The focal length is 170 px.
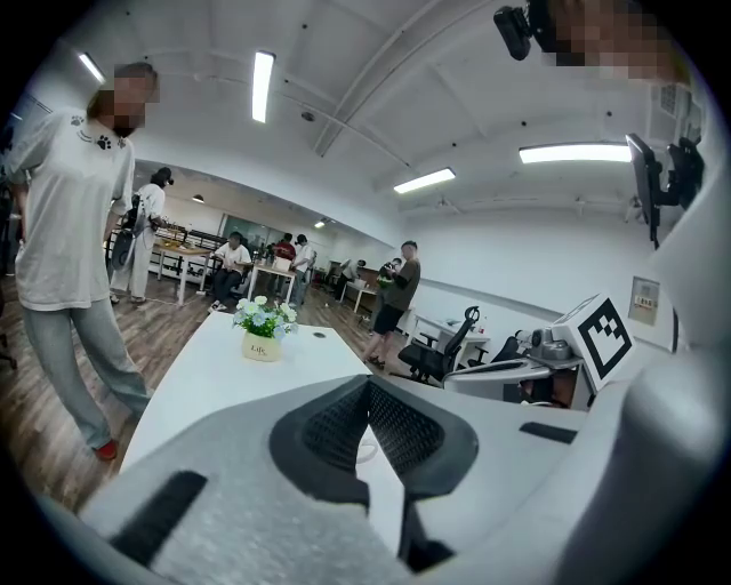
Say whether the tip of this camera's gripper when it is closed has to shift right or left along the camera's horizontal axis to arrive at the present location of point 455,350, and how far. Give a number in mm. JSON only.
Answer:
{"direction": "right", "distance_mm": 870}

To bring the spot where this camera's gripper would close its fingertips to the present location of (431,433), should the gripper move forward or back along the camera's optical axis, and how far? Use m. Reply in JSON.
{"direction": "back", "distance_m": 0.056}

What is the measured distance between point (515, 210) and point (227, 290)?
16.455 feet

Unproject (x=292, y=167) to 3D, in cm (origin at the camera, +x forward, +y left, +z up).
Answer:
(284.5, 145.5, 248.5)

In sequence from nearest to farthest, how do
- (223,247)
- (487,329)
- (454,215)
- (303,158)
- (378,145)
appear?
1. (378,145)
2. (223,247)
3. (487,329)
4. (303,158)
5. (454,215)

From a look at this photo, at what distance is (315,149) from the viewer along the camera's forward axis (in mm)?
2874

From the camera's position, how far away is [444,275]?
3.343 m

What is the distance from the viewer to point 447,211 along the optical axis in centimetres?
345.5

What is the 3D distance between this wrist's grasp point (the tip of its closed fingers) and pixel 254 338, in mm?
450

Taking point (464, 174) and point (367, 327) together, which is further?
point (367, 327)

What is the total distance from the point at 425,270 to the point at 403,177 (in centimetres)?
206.1

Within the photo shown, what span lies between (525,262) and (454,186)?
74.20 inches

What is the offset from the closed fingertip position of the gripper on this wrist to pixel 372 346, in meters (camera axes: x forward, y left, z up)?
(1.819, -0.070, -0.580)

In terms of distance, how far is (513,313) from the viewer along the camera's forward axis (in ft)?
7.223

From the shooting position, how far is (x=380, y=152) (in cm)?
263.1

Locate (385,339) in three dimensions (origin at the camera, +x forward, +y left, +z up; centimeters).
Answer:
(207.4, -23.9, -59.4)

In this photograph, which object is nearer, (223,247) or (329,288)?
(223,247)

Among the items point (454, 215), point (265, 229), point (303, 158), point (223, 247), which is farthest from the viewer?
point (265, 229)

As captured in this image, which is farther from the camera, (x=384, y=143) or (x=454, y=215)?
(x=454, y=215)

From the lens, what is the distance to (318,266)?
575.4 centimetres

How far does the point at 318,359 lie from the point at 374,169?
3.909m

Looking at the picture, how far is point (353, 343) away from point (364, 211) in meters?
2.980

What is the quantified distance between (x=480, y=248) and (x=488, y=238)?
0.786 feet

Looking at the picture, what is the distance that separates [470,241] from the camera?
2.981m

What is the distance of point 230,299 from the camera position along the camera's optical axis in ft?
8.206

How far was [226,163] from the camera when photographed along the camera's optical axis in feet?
7.175

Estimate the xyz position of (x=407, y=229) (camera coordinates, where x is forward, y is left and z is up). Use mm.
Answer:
(4489, -1122, 1721)
